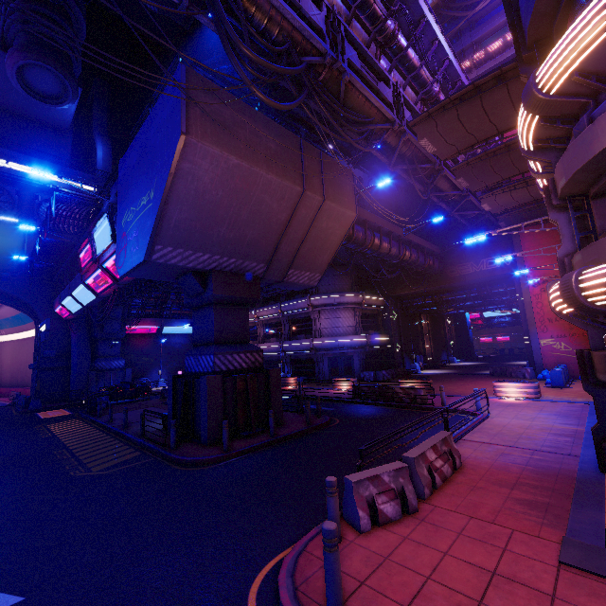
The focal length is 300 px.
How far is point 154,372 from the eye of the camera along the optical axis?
39.3 metres

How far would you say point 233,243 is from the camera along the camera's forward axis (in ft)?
45.1

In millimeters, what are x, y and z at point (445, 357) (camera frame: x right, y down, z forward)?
(22178, 8473, 47156)

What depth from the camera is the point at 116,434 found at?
15.7 metres

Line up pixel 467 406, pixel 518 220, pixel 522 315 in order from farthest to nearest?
pixel 522 315 → pixel 518 220 → pixel 467 406

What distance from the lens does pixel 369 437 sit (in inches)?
485

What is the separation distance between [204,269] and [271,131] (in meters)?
6.74

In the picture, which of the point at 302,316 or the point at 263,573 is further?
the point at 302,316

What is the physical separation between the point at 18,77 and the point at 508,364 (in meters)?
64.5

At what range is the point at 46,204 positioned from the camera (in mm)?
35094

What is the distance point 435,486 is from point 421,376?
2524cm

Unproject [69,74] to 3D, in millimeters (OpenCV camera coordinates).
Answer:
(-24698, -24197, 32062)

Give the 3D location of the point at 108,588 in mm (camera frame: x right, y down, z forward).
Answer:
(-3228, 4737, 5027)

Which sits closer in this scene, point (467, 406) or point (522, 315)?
point (467, 406)

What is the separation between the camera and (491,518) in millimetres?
5941

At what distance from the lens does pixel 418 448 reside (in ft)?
24.9

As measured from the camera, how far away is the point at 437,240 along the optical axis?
32.8 metres

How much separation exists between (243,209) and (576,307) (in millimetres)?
11376

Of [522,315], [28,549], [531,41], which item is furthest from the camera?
[522,315]

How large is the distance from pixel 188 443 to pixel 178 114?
40.7ft

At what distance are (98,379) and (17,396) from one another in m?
10.1

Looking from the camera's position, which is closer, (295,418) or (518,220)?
(295,418)

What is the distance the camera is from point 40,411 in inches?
1007
